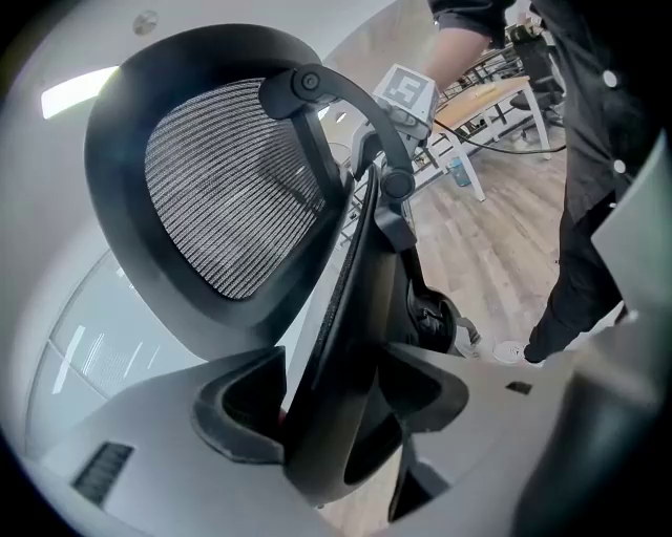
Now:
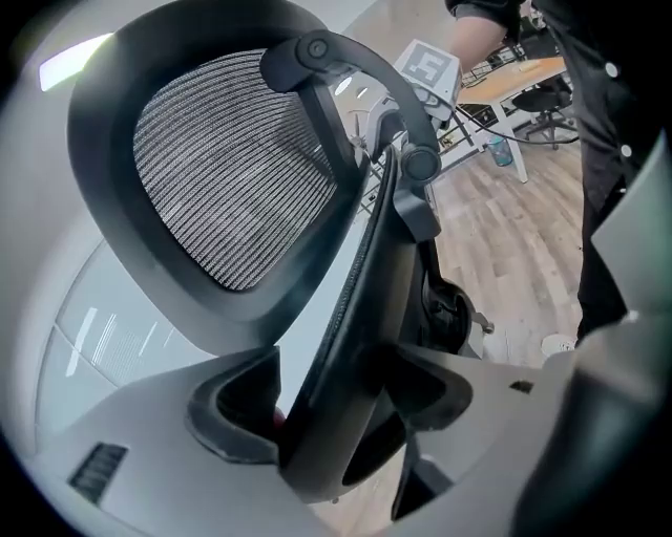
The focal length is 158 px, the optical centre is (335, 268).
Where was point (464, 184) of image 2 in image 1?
[427, 206]
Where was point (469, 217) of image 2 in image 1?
[429, 238]
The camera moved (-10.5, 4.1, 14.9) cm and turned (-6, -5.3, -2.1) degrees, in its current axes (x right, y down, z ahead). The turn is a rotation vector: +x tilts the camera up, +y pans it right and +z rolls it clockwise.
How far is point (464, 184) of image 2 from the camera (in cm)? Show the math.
In image 1: (427, 206)
Lens distortion: too large to triangulate
Depth by eye: about 120.8 cm
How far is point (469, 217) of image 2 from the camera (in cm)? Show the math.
In image 1: (429, 238)
Lens distortion: too large to triangulate
Depth by eye: about 101.1 cm
